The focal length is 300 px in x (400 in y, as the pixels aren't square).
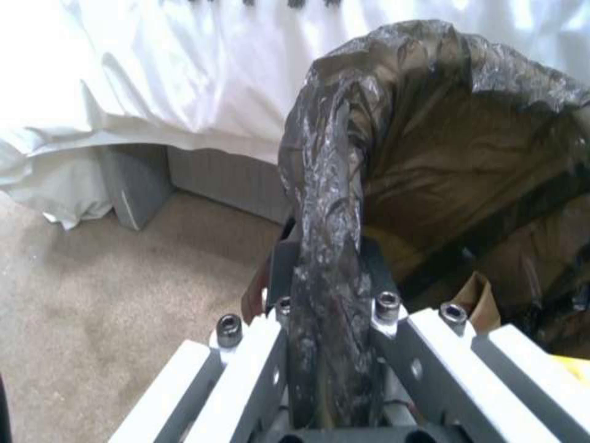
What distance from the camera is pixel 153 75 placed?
41.7 cm

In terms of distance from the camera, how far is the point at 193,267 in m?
0.656

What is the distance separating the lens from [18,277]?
642 millimetres

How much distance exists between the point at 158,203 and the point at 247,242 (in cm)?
24.4

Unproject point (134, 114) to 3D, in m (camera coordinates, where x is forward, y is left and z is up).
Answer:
(0.464, 0.251, 0.128)

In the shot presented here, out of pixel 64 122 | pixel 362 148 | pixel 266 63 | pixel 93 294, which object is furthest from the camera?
pixel 93 294

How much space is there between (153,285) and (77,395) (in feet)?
0.624

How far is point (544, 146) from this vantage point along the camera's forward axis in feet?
0.506

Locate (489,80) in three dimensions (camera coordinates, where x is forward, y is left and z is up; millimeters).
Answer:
(136, -89, 49)

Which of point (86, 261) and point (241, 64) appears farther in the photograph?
point (86, 261)

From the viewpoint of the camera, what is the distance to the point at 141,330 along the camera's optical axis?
0.568m

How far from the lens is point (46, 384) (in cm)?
51.0

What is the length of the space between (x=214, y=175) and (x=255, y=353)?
64.3cm

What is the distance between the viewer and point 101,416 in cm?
47.9

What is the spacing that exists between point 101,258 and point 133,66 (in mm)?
403

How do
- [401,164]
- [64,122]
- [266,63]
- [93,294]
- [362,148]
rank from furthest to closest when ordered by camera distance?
1. [93,294]
2. [64,122]
3. [266,63]
4. [401,164]
5. [362,148]

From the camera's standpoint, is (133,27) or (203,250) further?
(203,250)

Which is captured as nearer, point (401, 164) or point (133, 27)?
point (401, 164)

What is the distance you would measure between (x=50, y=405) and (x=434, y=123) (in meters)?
0.641

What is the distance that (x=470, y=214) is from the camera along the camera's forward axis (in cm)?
18.7

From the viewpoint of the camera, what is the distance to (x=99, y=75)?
0.442m

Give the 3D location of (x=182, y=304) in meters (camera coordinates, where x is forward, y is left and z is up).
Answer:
(0.603, 0.226, -0.122)

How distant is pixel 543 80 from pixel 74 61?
0.546 m
